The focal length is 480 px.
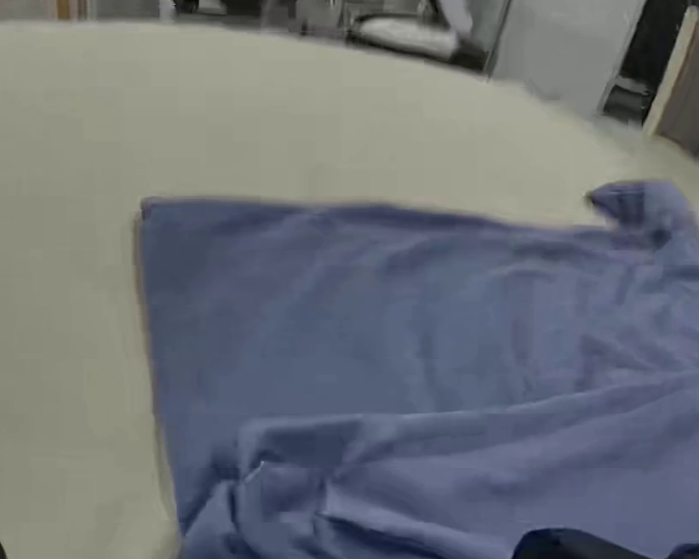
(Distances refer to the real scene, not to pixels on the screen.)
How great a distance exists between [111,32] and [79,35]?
0.06 m

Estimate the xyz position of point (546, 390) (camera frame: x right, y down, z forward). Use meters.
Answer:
(0.109, 0.059, 0.249)

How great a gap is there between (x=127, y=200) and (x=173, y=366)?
14.3cm

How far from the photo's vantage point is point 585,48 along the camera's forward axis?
8.255 ft

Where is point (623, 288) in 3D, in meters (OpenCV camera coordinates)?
(0.226, 0.005, 0.362)

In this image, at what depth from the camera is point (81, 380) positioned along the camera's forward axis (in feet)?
0.58

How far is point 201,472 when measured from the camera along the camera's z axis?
16.2 cm

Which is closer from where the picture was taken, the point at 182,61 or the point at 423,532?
the point at 423,532

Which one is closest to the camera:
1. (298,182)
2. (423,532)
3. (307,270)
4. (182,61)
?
(423,532)

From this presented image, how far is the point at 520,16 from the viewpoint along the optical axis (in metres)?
2.89

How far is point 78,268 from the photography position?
0.743ft

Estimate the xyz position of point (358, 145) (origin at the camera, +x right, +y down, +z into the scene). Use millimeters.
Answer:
(10, -127, 448)

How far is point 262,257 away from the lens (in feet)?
0.88

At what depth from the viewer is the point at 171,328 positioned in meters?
0.21

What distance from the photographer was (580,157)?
66.8 cm

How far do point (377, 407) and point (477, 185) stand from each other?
0.992ft

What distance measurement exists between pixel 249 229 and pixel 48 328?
0.435ft

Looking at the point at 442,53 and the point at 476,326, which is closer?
the point at 476,326

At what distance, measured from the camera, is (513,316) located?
0.29m

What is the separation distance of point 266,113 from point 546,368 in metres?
0.35

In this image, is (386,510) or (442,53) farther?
(442,53)

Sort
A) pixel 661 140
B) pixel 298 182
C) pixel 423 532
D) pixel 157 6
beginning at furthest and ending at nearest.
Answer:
pixel 157 6, pixel 661 140, pixel 298 182, pixel 423 532

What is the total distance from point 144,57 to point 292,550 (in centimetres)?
61.1
